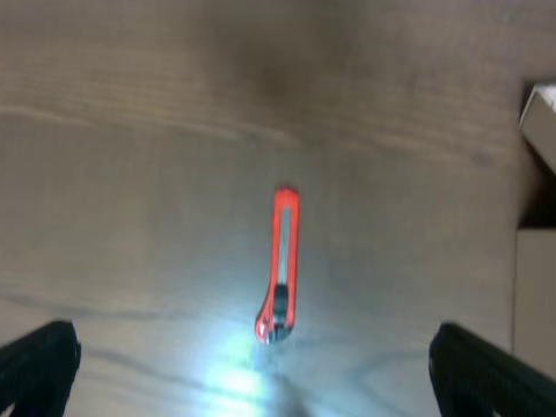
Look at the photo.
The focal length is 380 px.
The surface at 343,307 appears at a camera distance of 15 inches.
From the lens, the surface at 202,63 is about 15 inches away.
The image puts the surface at 330,126 at a depth of 15 inches.
From the lens, the surface at 295,212 is about 15 inches away.
In the real scene, the surface at 343,307 and the surface at 94,126 are separated by 12 inches, point to point.
